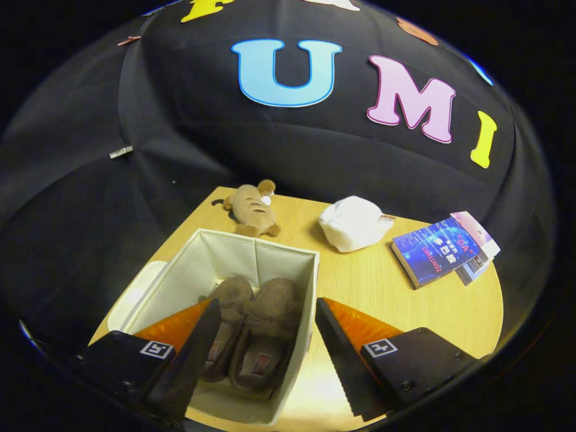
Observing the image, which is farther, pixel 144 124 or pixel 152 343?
pixel 144 124

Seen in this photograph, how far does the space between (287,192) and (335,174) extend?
0.631ft

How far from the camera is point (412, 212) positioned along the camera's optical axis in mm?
689

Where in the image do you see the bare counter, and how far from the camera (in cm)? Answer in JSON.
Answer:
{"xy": [392, 293], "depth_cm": 36.5}

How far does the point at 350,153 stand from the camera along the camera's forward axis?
0.586 meters

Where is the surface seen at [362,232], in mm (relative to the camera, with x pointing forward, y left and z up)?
(421, -167, -41)

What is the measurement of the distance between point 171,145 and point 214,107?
25.1 centimetres

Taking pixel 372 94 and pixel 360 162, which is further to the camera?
pixel 360 162

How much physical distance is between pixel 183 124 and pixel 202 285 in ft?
2.104

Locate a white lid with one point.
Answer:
(138, 293)

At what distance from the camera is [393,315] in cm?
31.7

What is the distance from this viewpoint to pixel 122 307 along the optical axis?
0.255 m

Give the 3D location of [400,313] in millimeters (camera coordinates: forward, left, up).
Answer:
(320, -247, -232)

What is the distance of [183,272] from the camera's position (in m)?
0.252

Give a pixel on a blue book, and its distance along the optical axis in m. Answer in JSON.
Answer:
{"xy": [435, 251], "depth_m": 0.401}

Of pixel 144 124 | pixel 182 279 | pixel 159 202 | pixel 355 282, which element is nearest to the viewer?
pixel 182 279

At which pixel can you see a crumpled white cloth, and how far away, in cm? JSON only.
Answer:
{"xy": [354, 223], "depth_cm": 41.7}

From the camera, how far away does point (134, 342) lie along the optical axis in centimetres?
5.3

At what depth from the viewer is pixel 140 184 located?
644 millimetres

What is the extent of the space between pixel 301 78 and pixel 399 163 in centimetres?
44.3

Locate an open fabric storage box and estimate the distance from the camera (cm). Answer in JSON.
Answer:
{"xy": [219, 252], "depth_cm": 30.6}

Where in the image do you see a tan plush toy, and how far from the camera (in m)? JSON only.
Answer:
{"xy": [252, 209], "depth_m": 0.498}

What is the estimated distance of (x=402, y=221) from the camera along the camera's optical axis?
588 mm
